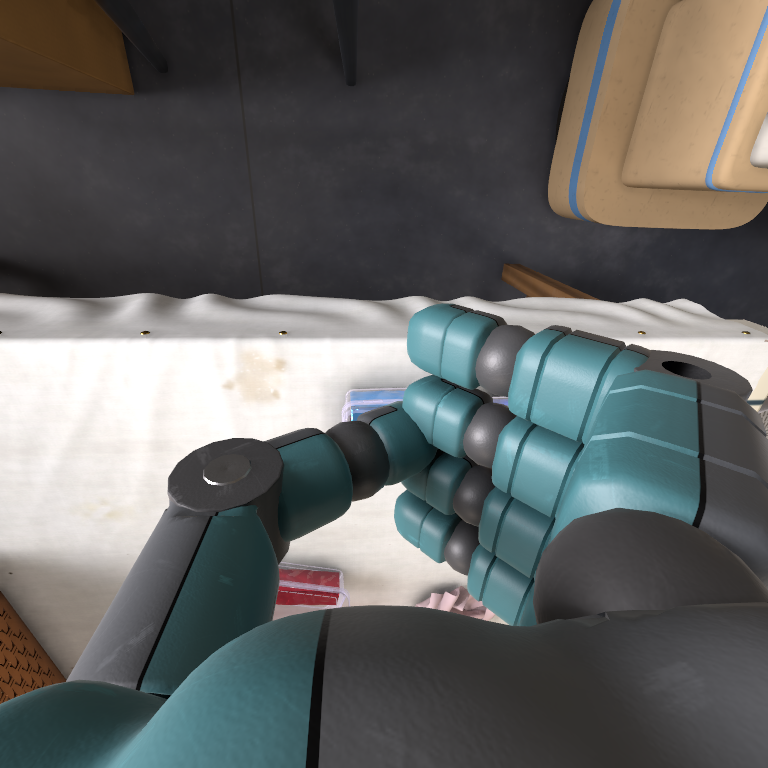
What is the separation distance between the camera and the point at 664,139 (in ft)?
2.571

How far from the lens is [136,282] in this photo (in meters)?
1.088

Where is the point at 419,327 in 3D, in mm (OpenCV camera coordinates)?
(12, -19, 128)

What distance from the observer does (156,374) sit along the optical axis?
43.2 cm

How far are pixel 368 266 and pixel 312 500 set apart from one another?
108.7 centimetres

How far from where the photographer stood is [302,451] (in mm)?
121

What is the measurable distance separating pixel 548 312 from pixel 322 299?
1.054 feet

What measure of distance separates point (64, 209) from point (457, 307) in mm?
1274

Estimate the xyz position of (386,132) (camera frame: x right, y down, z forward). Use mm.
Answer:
(6, -641, 987)

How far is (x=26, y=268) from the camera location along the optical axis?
3.422ft

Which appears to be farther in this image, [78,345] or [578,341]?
[78,345]

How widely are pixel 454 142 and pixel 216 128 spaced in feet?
1.959

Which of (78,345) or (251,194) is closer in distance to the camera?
(78,345)

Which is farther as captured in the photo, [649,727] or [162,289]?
[162,289]

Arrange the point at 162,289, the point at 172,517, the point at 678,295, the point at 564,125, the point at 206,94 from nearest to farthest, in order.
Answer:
1. the point at 172,517
2. the point at 206,94
3. the point at 564,125
4. the point at 162,289
5. the point at 678,295

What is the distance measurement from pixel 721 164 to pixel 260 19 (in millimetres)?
981

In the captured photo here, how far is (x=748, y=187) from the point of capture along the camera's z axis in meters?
0.682

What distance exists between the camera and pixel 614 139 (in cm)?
87.0

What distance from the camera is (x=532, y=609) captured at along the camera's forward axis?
7.4 cm

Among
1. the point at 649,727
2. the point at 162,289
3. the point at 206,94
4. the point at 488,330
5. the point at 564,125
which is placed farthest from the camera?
the point at 162,289

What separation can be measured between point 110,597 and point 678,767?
77.1cm

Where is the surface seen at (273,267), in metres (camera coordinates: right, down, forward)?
(-0.316, -0.333, 1.108)

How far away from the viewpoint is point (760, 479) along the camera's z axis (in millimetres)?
56
